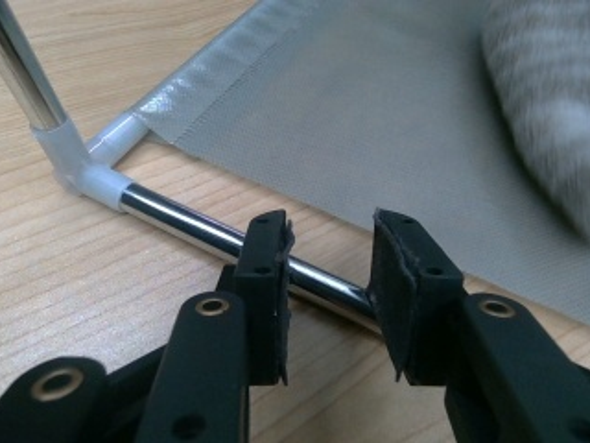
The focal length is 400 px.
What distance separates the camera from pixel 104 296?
0.115 m

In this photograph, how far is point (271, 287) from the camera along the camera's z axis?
0.071 metres

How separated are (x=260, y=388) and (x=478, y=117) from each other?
139mm

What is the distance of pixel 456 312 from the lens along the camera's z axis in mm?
71

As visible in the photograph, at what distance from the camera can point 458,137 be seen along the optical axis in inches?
6.33

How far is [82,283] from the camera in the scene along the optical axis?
0.117m

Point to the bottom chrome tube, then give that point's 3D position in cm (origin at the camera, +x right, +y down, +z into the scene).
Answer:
(177, 215), at (-3.7, -0.2, 12.5)

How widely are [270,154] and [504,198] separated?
86 mm

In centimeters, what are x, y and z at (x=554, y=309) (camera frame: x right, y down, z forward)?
(7.7, 2.6, 11.9)

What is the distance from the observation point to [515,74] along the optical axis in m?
0.159

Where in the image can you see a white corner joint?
(74, 161)

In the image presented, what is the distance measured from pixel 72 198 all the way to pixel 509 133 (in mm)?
168

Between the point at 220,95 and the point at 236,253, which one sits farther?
the point at 220,95

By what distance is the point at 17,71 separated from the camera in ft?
0.265

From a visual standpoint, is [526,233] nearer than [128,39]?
Yes

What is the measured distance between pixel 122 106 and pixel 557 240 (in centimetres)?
17.0

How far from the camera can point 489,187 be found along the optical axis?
5.75 inches

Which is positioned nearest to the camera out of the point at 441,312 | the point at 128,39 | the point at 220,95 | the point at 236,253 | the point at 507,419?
the point at 507,419

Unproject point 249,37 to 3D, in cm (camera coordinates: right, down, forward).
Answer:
(-2.2, -9.0, 19.5)
